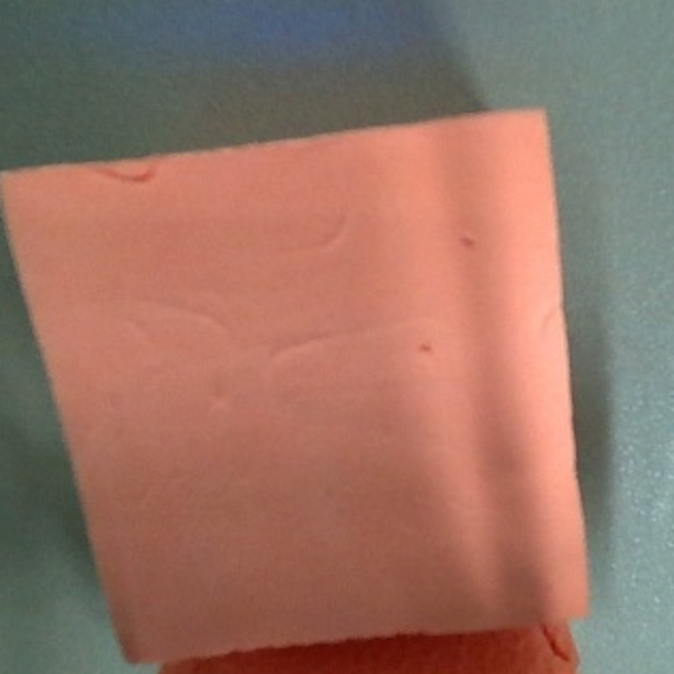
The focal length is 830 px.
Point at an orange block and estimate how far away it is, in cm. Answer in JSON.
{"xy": [305, 347], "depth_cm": 9.4}
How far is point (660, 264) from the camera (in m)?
0.15
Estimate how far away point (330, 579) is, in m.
0.10
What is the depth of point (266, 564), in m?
0.10
